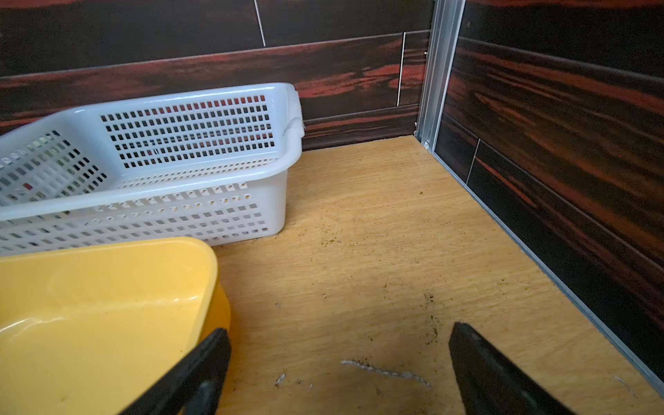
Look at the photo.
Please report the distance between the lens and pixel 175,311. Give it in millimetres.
Roughly 210 millimetres.

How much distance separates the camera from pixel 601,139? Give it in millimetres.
Close to 202 millimetres.

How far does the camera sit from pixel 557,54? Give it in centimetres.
It's about 22.6 centimetres away.

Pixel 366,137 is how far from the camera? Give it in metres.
It's roughly 0.461 metres from the lens.

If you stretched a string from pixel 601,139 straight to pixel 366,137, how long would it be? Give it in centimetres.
roughly 31.9 centimetres

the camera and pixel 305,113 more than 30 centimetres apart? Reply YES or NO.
YES

